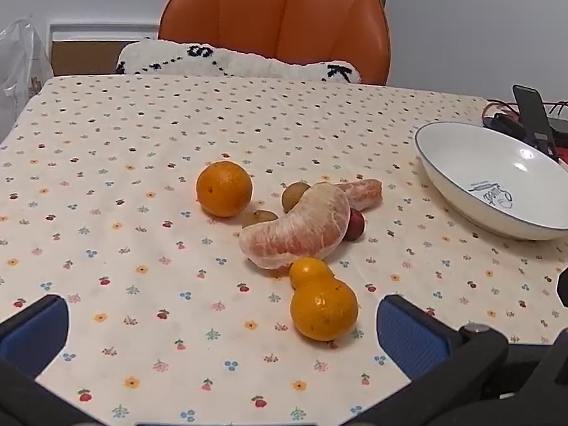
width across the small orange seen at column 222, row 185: 4.1cm
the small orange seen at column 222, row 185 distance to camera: 34.1cm
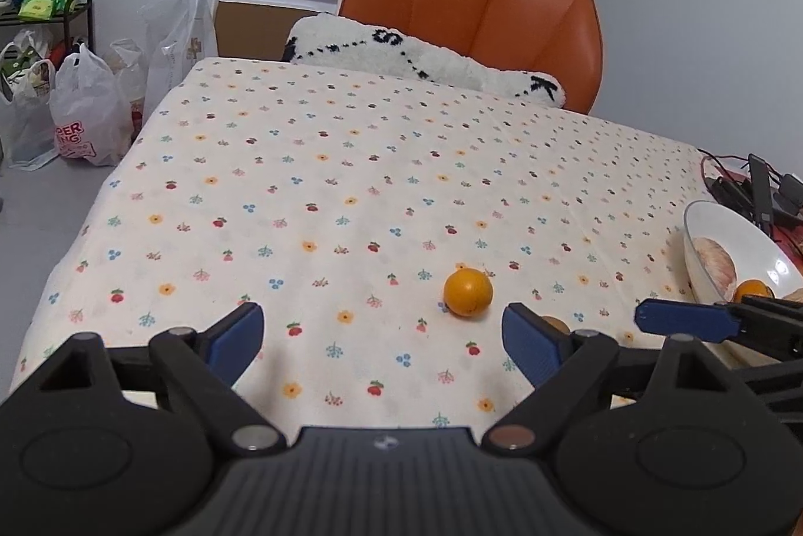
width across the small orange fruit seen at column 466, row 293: 2.5cm
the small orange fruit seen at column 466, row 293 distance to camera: 21.4cm
